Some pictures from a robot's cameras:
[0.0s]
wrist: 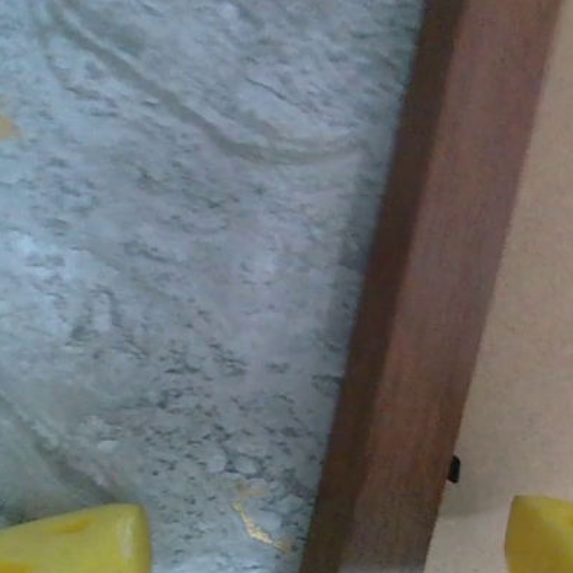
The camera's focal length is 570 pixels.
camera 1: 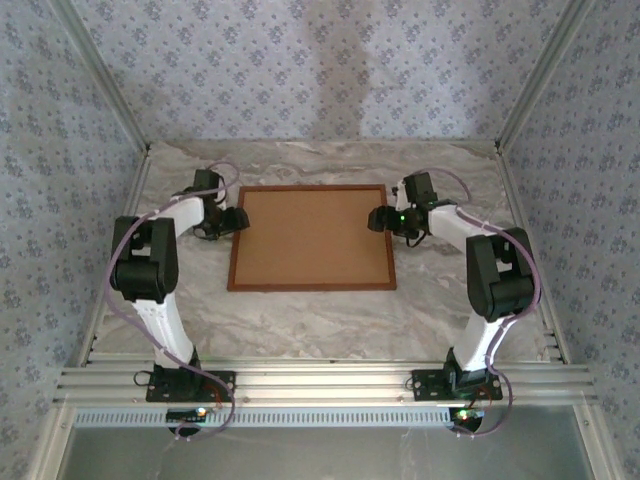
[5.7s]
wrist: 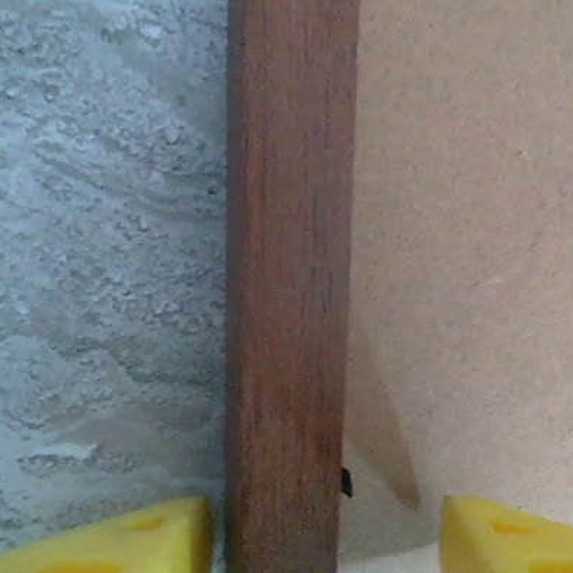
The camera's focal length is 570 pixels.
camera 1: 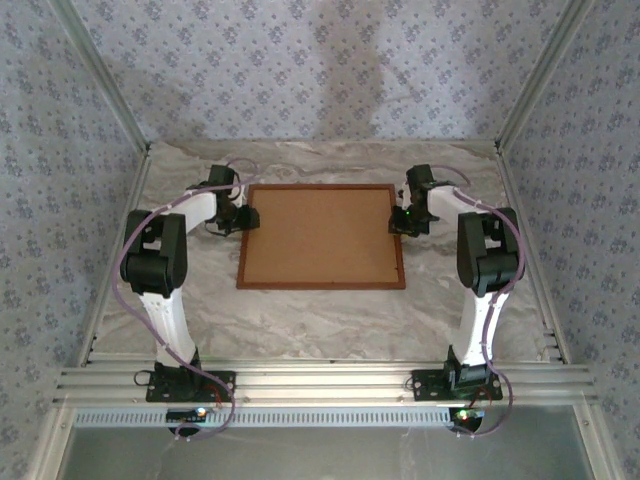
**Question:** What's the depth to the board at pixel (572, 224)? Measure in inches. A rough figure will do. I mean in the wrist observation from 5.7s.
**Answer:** 4

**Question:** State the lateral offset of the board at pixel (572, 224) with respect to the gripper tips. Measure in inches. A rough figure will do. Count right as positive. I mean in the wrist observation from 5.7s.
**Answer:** +2

